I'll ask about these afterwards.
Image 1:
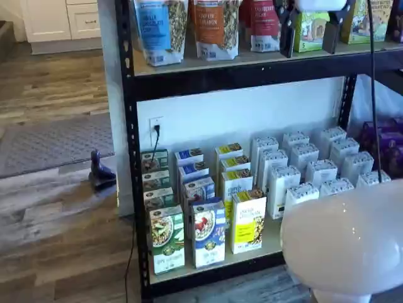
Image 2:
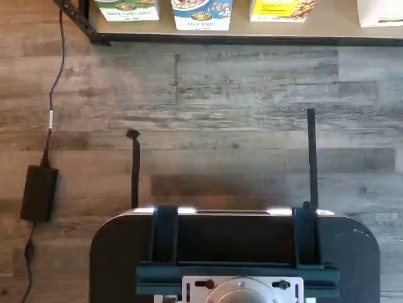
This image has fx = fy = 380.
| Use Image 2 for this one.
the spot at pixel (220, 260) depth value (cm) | 67 |
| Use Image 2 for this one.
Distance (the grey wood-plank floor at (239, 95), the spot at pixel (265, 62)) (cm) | 11 |
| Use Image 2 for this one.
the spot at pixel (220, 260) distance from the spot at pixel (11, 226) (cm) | 63 |
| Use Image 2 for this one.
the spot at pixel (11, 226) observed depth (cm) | 101 |
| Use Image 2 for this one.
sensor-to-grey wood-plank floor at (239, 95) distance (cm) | 99 |
